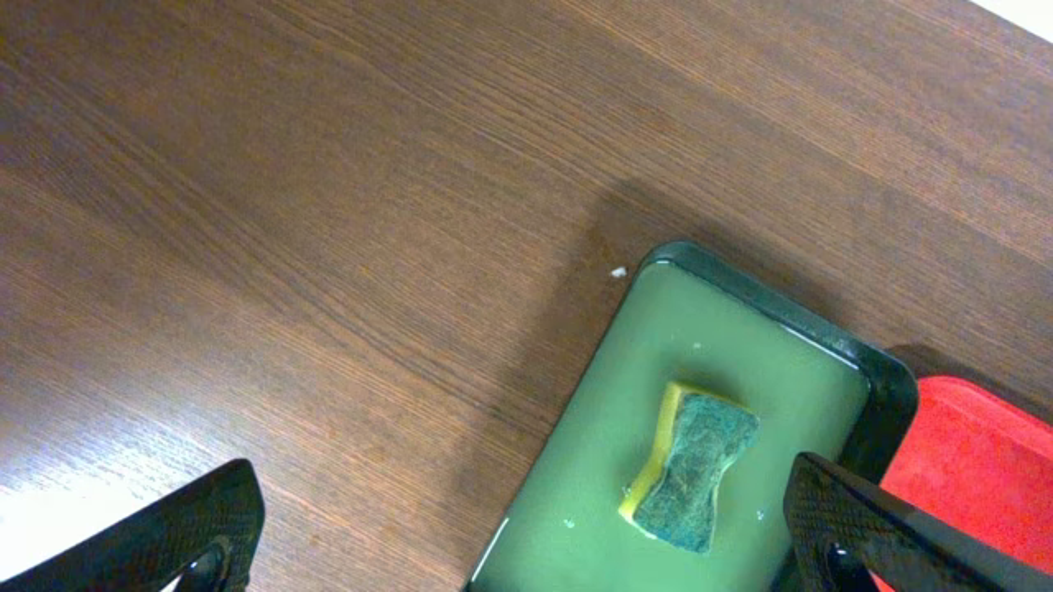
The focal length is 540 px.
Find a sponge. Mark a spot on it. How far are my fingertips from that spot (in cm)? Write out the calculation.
Where the fingertips would meet: pixel (522, 485), depth ≈ 9.5 cm
Sponge: pixel (708, 428), depth ≈ 32.5 cm
Forward = object depth − fingertip depth = 32.5 − 9.5 = 23.0 cm
Right of the fingertips ≈ 11.1 cm
Down from the fingertips ≈ 4.7 cm
Straight-line distance = √(forward² + right² + down²) = √(23.0² + 11.1² + 4.7²) = 26.0 cm
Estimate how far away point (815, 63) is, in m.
0.37
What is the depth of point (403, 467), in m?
0.34
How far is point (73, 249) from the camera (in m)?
0.35
